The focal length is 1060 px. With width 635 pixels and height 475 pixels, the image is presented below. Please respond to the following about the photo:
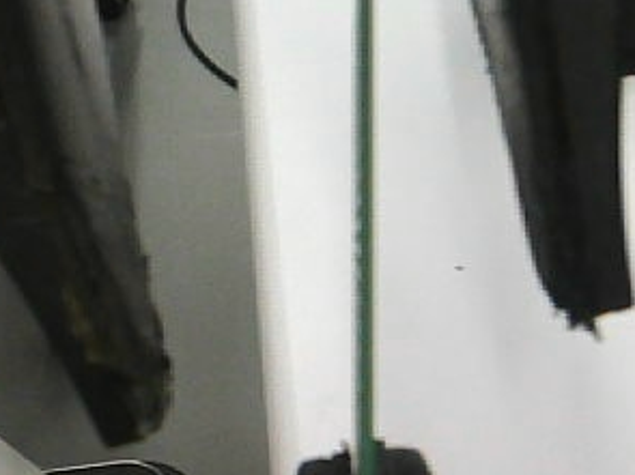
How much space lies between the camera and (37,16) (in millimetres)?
123

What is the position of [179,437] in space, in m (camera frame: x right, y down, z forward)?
(-0.140, 0.203, 1.080)

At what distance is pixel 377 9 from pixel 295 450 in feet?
0.522

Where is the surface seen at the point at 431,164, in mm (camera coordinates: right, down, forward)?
(36, -23, 336)

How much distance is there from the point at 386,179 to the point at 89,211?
0.218 meters

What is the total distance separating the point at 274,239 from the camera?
12.80 inches

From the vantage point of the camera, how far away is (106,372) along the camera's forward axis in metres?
0.121

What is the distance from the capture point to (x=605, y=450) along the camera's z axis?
0.289 meters

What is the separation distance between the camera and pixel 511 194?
1.080 feet

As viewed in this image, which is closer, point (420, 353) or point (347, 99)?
point (420, 353)

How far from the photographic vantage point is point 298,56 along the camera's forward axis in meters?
0.359

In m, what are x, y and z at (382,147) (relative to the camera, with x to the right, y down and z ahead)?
(0.021, -0.029, 0.340)

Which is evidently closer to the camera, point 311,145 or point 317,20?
point 311,145

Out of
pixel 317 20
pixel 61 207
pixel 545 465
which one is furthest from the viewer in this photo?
pixel 317 20

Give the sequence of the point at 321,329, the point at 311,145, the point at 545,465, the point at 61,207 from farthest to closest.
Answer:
the point at 311,145, the point at 321,329, the point at 545,465, the point at 61,207

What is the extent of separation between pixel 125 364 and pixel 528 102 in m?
0.054

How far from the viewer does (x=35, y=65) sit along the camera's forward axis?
0.386 feet

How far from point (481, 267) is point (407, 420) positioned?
5.3cm

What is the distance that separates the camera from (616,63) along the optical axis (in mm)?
115

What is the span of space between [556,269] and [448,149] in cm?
21.5

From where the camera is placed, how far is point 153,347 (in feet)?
0.419

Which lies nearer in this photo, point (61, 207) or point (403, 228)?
point (61, 207)

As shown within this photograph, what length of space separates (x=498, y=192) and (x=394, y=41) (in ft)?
0.223
